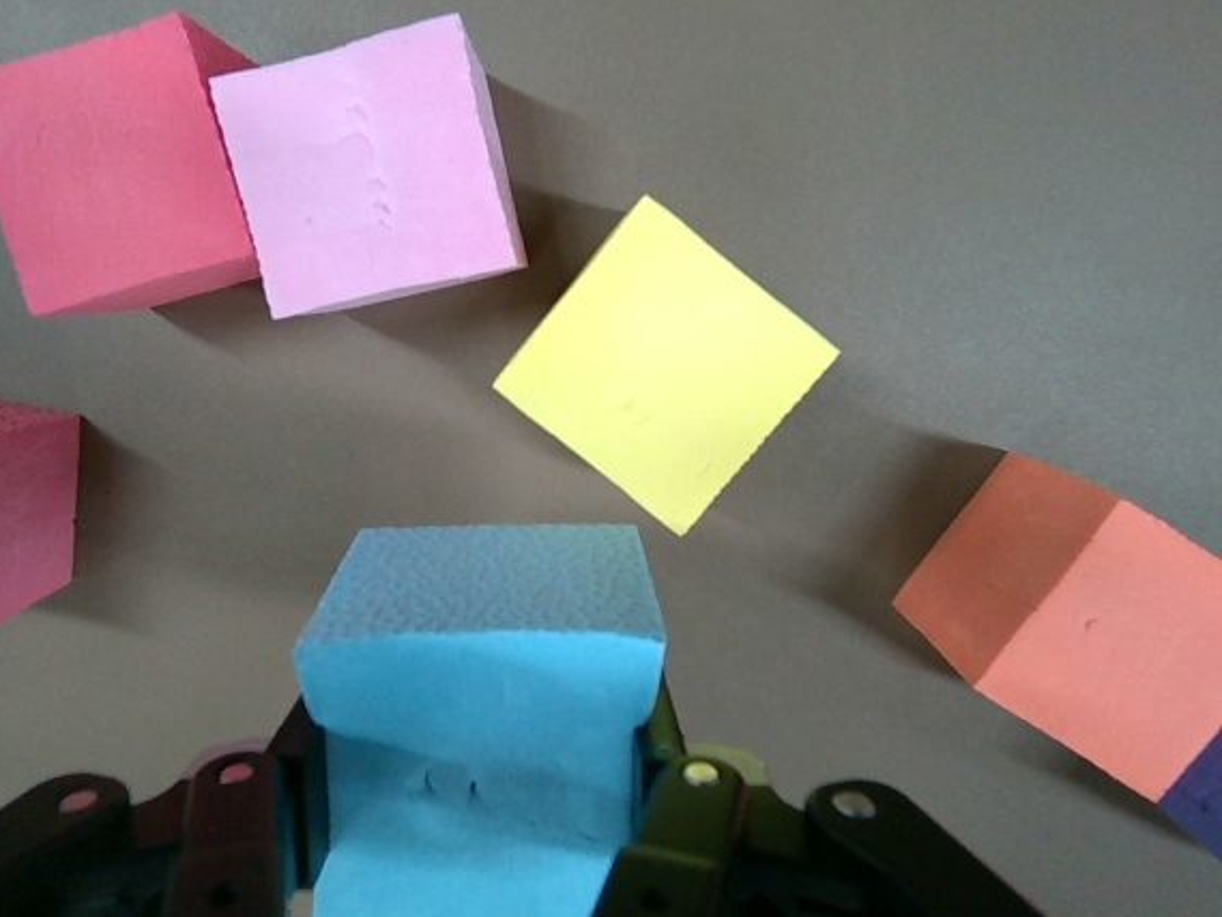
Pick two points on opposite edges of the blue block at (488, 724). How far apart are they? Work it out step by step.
Real size ~ 5.0 cm
Opposite edges: (323, 724), (638, 724)
Size in the image = 638 - 323 = 315 px
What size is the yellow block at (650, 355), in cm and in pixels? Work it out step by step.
Real size ~ 6.0 cm
Opposite edges: (570, 290), (759, 445)
Size in the image = sqrt((759 - 570)**2 + (445 - 290)**2) = 244 px
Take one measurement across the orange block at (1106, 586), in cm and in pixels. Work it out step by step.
Real size ~ 6.1 cm
Opposite edges: (1024, 716), (1152, 515)
Size in the image = sqrt((1152 - 1024)**2 + (716 - 515)**2) = 238 px
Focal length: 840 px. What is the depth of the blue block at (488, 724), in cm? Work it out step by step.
Depth = focal length * real size / size in the image = 840 * 5.0 / 315 = 13.3 cm
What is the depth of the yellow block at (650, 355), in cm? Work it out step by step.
Depth = focal length * real size / size in the image = 840 * 6.0 / 244 = 20.7 cm
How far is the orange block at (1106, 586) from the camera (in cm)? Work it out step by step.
Depth = focal length * real size / size in the image = 840 * 6.1 / 238 = 21.5 cm
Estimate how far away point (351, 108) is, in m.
0.198
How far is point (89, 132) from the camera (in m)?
0.202
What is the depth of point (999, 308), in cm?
25.7
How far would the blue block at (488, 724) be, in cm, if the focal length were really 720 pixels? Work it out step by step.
Depth = focal length * real size / size in the image = 720 * 5.0 / 315 = 11.4 cm
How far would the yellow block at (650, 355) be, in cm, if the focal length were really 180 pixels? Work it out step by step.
Depth = focal length * real size / size in the image = 180 * 6.0 / 244 = 4.4 cm
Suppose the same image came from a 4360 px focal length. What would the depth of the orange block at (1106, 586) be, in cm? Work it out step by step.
Depth = focal length * real size / size in the image = 4360 * 6.1 / 238 = 111.7 cm
